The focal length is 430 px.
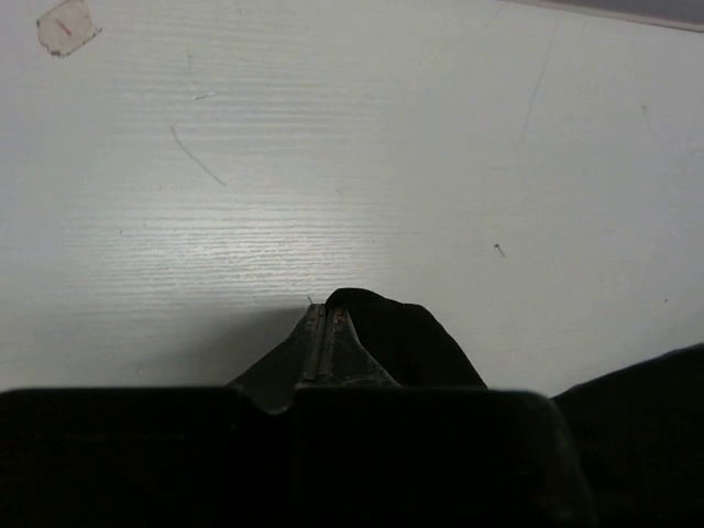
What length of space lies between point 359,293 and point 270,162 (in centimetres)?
8.7

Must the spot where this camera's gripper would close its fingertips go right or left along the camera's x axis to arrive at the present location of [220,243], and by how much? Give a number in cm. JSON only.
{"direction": "left", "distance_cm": 5.8}

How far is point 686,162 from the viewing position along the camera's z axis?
33.4 cm

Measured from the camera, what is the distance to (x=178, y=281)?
21.6 cm

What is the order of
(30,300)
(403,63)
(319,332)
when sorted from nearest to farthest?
(319,332), (30,300), (403,63)

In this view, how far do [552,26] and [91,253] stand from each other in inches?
12.92

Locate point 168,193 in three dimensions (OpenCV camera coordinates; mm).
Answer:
(-88, -38, 217)

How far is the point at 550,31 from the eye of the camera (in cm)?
30.0

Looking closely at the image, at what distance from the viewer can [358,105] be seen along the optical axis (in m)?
0.252

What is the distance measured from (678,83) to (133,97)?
0.393 metres

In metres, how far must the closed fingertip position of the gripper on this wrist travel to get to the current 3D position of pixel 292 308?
0.087

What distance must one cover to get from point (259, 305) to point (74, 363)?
9.0cm

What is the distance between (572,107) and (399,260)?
0.574ft

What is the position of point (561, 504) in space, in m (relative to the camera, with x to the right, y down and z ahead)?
(0.015, 0.016, 0.029)

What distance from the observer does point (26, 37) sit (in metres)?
0.202

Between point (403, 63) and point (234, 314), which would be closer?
point (234, 314)

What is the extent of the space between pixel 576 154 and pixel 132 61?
28.4 cm

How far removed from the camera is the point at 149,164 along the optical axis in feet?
0.706

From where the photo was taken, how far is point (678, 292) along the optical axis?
12.70 inches

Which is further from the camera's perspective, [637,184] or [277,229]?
[637,184]

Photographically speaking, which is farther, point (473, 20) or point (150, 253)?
point (473, 20)

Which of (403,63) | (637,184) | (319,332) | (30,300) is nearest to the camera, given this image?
(319,332)

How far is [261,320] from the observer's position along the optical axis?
0.228 m

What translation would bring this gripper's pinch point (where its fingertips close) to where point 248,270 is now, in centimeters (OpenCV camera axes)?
(-4.5, -1.6, 7.8)

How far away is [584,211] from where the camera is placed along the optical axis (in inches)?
11.77

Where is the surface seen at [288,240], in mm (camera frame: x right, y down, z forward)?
(-30, -15, 234)

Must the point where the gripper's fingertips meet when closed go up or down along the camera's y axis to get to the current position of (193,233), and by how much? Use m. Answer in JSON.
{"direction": "up", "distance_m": 0.034}
